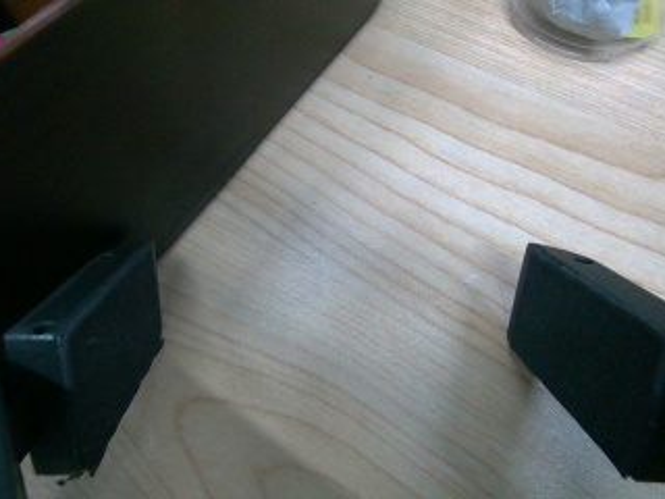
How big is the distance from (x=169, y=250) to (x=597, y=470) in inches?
4.05

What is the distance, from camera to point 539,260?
0.282 ft

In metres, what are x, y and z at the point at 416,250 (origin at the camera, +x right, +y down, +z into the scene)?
(0.020, 0.000, 0.114)

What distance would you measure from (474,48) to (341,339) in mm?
108

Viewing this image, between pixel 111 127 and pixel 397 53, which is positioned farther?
pixel 397 53

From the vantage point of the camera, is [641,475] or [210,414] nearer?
[641,475]

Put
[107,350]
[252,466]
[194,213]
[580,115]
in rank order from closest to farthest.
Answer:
[107,350] → [252,466] → [194,213] → [580,115]

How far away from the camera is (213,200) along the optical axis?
116 mm

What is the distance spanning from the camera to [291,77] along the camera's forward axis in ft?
0.404

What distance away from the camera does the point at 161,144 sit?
0.084 metres

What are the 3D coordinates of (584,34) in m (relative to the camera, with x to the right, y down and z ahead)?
(0.076, -0.066, 0.145)

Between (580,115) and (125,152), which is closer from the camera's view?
(125,152)

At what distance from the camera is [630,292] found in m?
0.073

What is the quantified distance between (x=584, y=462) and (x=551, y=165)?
0.075 meters

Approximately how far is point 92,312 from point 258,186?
6.8 cm

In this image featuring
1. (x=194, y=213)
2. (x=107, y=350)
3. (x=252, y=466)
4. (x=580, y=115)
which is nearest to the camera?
(x=107, y=350)

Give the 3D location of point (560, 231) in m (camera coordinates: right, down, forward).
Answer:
(0.057, -0.004, 0.119)

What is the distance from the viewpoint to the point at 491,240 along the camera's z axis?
117mm

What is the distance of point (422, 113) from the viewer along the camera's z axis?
0.136 metres

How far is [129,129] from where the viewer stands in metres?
0.074

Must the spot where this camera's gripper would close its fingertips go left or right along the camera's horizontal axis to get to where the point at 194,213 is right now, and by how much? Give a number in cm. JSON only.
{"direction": "left", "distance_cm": 3.3}

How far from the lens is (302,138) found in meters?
0.128

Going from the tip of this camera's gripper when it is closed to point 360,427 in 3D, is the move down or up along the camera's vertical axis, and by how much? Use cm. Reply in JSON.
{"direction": "down", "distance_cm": 3.0}

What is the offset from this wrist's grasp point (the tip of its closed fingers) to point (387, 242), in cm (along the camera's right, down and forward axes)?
(1.5, -0.8, 0.2)

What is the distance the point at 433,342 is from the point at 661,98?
0.108 meters

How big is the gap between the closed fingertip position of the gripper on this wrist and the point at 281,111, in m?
0.049

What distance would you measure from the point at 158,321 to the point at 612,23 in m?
0.150
